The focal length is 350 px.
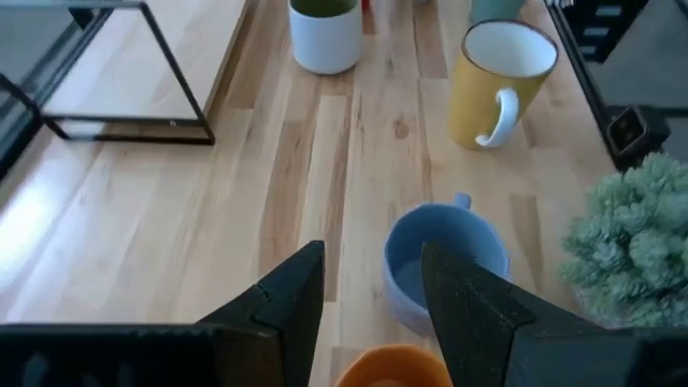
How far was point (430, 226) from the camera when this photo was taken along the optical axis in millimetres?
286

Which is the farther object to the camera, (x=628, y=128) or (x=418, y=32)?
(x=418, y=32)

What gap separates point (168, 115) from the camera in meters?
0.40

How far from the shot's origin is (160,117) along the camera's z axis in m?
0.40

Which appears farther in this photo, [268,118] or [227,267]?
[268,118]

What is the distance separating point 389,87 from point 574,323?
0.46 metres

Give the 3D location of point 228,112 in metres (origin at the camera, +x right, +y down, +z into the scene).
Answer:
(-0.158, -0.113, 0.465)

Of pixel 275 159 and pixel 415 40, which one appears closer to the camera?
pixel 275 159

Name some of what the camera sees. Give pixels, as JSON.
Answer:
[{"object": "blue-grey mug", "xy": [407, 292]}, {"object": "orange mug", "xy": [392, 368]}]

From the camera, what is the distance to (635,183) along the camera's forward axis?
0.27 meters

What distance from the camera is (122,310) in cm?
32.9

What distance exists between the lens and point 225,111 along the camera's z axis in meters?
0.47

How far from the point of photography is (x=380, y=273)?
1.127 feet

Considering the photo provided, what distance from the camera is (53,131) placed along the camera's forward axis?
1.476ft

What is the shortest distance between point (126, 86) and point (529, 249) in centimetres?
50.4

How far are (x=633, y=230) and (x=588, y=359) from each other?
0.26 metres

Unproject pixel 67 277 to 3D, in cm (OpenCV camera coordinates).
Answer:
(-28.0, 8.2, 34.6)

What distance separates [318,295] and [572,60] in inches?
22.93
